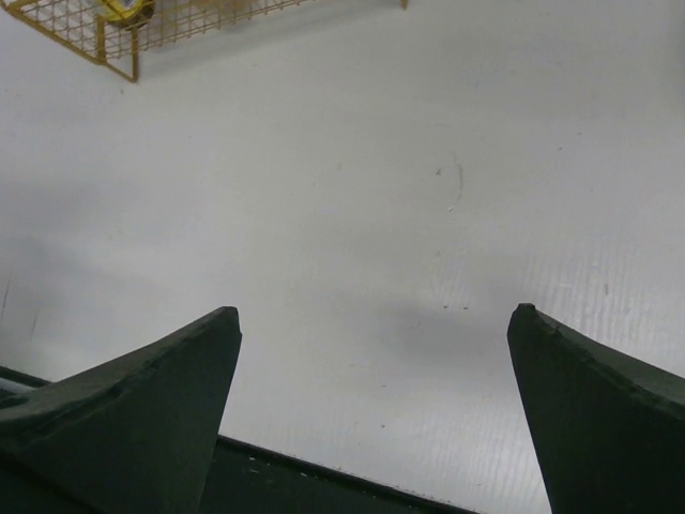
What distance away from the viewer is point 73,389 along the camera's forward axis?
3.41 inches

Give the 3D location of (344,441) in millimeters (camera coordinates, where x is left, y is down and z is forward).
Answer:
(-2, 139, 347)

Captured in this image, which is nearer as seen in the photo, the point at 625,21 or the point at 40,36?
the point at 625,21

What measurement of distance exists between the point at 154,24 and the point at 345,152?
225 mm

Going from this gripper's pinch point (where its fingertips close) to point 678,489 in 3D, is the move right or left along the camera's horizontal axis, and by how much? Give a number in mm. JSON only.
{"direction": "right", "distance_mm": 38}

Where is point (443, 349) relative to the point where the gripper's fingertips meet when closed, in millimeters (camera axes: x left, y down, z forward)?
(-63, 48, 181)

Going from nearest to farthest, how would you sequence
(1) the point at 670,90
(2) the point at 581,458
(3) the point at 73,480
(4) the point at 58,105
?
(3) the point at 73,480 < (2) the point at 581,458 < (1) the point at 670,90 < (4) the point at 58,105

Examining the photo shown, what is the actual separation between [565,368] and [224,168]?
34.9 centimetres

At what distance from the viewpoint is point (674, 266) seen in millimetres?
286

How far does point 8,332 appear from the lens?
1.519 feet

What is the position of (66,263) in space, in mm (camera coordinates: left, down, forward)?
(254, 6, 446)

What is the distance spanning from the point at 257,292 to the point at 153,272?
10.2cm

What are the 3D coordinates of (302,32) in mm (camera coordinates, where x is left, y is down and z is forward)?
(33, -186, 388)

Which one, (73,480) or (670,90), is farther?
(670,90)

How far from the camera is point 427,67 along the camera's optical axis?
0.351 m

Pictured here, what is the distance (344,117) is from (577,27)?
0.599 feet

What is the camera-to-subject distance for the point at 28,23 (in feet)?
1.126

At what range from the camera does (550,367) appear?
0.111 metres

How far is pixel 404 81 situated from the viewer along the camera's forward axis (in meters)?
0.356

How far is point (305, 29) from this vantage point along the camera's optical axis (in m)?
0.387

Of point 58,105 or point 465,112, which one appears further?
point 58,105

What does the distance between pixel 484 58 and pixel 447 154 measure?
77 mm

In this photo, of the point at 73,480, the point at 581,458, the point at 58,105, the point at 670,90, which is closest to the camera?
the point at 73,480

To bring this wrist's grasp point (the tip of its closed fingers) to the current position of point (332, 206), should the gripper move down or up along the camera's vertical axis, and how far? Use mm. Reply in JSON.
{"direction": "up", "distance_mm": 59}

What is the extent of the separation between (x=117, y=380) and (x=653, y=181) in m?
0.333

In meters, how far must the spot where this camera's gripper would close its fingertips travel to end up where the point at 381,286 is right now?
0.200

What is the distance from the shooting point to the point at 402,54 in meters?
0.358
